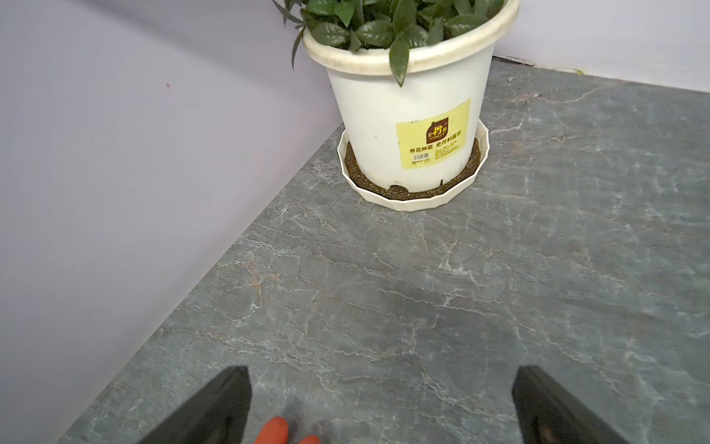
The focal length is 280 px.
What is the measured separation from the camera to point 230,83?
27.9 cm

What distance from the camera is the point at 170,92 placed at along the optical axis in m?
0.245

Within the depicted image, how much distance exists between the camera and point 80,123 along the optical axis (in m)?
0.211

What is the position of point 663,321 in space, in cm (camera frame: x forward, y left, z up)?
(18.4, -22.0, -6.6)

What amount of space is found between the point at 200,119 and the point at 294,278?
0.530ft

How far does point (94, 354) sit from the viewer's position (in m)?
0.260

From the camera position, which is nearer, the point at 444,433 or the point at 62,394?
the point at 444,433

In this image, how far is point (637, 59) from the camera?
31.8cm

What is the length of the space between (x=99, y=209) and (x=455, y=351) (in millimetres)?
293

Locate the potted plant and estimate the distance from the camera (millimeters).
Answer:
(410, 139), 228 millimeters

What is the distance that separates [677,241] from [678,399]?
0.389ft

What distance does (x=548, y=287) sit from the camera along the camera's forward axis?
21.4cm

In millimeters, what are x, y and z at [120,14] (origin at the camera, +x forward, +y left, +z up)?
(209, 164, 137)

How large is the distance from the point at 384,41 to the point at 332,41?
3.7 cm

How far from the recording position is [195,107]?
0.861 ft

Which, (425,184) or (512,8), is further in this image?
(425,184)

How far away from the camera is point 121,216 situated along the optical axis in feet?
0.808

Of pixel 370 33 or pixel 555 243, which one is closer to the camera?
pixel 370 33
